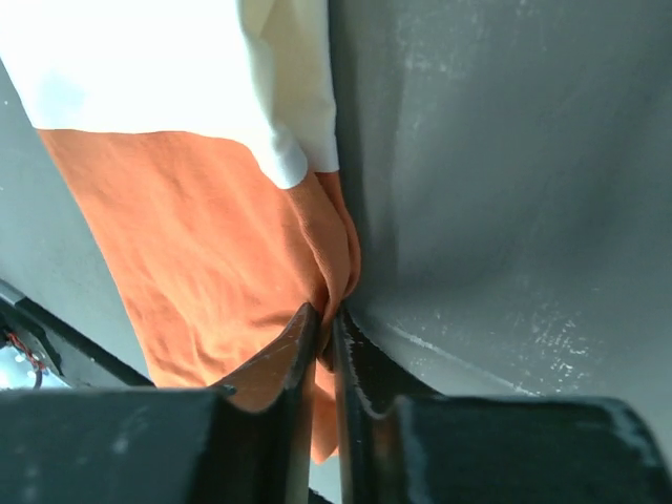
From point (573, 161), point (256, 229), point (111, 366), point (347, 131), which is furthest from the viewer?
point (111, 366)

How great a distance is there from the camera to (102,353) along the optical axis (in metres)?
0.378

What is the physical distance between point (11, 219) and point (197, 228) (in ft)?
0.730

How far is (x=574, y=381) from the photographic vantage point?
0.378 ft

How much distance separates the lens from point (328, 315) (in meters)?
0.137

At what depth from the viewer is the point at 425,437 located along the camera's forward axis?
0.032 meters

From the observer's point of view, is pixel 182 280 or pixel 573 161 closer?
pixel 573 161

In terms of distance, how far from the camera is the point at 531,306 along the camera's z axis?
10.9 centimetres

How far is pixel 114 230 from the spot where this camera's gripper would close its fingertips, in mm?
114

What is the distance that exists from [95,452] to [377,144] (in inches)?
3.64

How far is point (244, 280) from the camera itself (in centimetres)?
16.2

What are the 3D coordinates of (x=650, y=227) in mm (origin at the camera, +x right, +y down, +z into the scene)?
(65, -6, 84)

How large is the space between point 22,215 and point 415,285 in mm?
279

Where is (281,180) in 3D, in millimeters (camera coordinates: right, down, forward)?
(-15, -21, 116)

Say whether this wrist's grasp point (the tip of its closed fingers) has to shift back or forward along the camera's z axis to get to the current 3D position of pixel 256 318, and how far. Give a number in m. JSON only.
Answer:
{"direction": "forward", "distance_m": 0.019}

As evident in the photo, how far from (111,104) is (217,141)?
0.048m

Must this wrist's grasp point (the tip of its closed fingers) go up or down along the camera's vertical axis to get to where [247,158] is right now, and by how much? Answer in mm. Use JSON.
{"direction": "up", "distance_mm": 51}

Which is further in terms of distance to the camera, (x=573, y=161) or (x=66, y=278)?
(x=66, y=278)

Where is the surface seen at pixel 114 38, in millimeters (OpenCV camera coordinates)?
(-70, -69, 129)

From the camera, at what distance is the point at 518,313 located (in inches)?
4.43

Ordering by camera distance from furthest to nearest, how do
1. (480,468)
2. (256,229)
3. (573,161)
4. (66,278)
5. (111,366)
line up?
(111,366)
(66,278)
(256,229)
(573,161)
(480,468)

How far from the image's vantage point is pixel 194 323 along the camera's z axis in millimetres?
202

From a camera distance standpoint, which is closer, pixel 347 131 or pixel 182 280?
pixel 347 131

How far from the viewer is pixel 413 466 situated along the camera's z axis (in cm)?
3.0

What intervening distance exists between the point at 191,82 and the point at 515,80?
90 mm

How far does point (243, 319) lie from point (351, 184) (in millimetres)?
84

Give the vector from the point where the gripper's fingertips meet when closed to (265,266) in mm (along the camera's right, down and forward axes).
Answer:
(-22, -16, 2)
